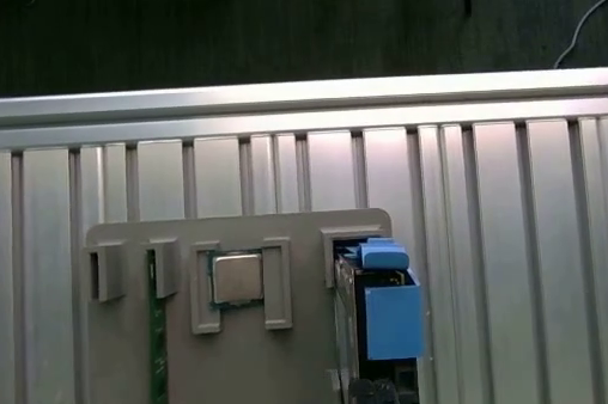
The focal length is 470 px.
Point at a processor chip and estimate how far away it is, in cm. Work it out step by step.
Position in the image: (236, 277)
Edges: (236, 252), (238, 304)
Apparent span = √((238 - 236)² + (304 - 252)²) = 52 px
Real span ≈ 3.3 cm
Depth = focal length · real span / apparent span = 470 · 3.3 / 52 = 29.8 cm
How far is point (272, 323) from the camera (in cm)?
30.1
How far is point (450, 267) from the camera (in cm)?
32.6
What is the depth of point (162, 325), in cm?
30.0
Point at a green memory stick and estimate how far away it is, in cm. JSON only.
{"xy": [157, 362], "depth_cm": 28.9}
